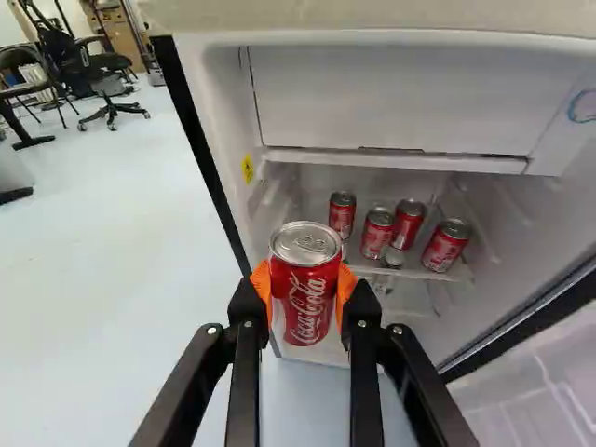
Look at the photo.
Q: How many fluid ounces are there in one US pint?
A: There are 16 US fluid ounces in one US pint.
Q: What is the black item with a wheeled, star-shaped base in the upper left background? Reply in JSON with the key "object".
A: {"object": "office chair"}
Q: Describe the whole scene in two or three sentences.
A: A gripper with orange tips holds a red Coca-Cola can in front of an open white fridge. More red cans sit on a shelf inside the fridge. To the left is a pale floor, with chairs in the background.
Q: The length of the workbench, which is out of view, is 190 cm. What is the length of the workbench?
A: 190 cm
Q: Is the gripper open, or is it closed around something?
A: Closed around a can
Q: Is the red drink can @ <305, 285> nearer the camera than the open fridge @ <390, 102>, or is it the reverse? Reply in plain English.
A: Closer: the red drink can
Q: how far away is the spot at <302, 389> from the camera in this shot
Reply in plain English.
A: I'd say 0.640 metres.
